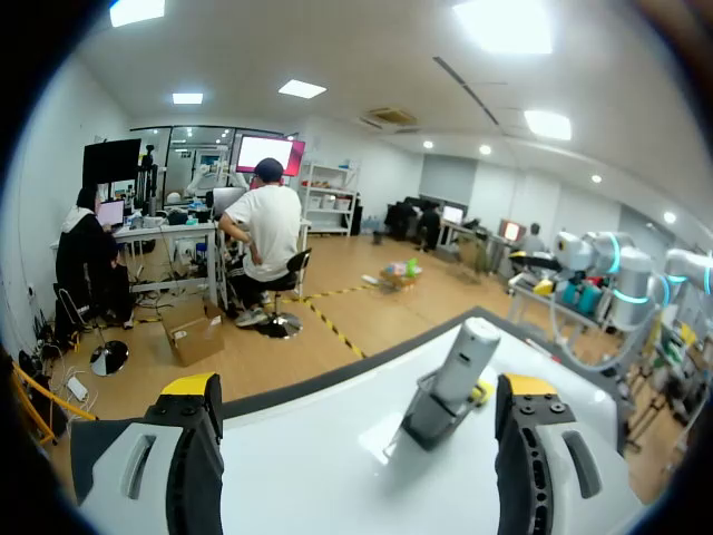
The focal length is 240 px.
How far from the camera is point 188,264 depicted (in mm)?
2186

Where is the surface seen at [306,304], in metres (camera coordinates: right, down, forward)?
(-0.516, 0.267, 2.140)

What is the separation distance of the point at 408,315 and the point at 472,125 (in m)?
3.23

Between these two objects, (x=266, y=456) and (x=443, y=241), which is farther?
(x=443, y=241)

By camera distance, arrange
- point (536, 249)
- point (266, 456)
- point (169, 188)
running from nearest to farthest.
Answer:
point (266, 456) < point (536, 249) < point (169, 188)

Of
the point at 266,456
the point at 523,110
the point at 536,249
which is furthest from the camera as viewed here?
the point at 536,249

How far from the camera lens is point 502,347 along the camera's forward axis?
550 millimetres

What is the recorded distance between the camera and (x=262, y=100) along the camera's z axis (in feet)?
10.34

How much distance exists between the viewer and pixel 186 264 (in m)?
2.18

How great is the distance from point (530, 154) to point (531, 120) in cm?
121.7

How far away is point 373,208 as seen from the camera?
216.49 inches

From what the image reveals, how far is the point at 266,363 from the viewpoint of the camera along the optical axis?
53.12 inches

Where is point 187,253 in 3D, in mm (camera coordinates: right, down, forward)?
(-2164, -279, 2332)

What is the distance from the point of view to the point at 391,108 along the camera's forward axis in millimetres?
3152

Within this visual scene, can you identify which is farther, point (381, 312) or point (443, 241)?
point (443, 241)

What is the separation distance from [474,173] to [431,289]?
129.64 inches

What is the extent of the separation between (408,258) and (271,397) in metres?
4.17

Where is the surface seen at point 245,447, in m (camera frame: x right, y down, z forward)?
(-0.151, 0.221, 0.217)

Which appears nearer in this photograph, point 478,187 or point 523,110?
point 523,110

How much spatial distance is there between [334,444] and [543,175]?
519.6cm

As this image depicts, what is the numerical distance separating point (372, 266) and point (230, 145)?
4276 mm

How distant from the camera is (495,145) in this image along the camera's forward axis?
3.28m

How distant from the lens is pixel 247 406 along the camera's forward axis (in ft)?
0.93
